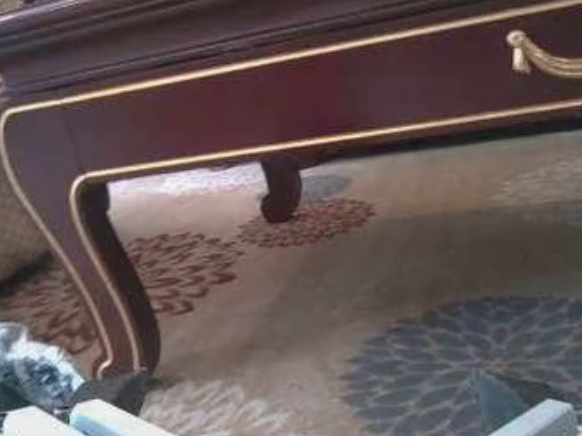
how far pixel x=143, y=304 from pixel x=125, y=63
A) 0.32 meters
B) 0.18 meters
A)
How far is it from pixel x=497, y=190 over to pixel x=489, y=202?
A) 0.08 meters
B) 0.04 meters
A)
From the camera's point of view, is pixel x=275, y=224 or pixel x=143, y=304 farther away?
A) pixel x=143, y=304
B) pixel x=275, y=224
B)
